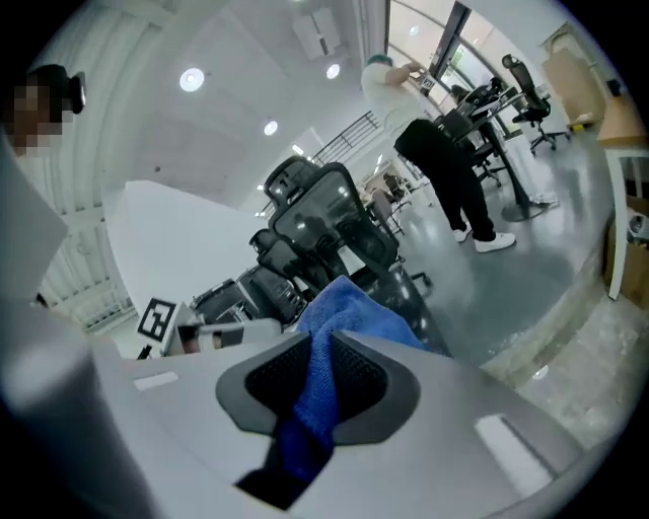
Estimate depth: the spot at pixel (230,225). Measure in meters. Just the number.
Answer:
2.847
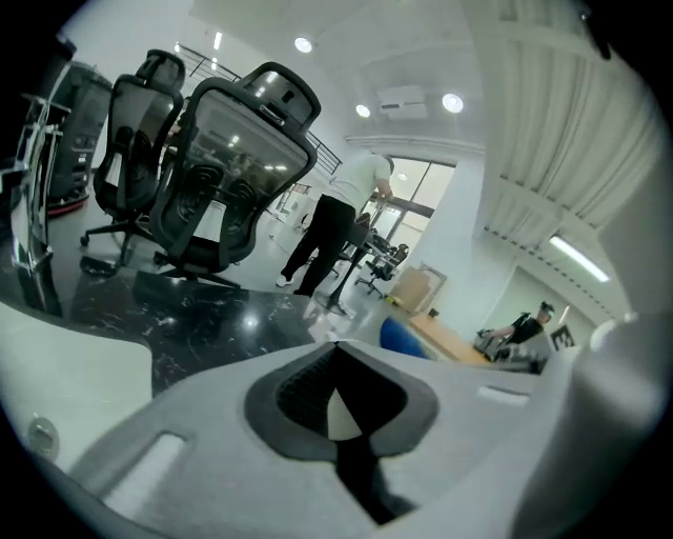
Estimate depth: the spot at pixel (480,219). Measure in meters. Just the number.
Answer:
2.626
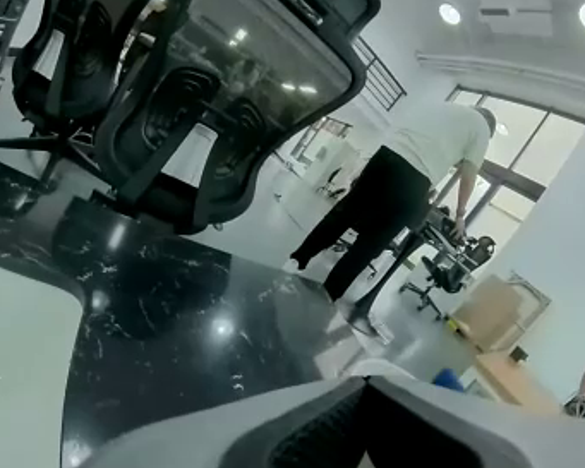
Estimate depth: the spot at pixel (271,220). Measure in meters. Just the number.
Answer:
2.522
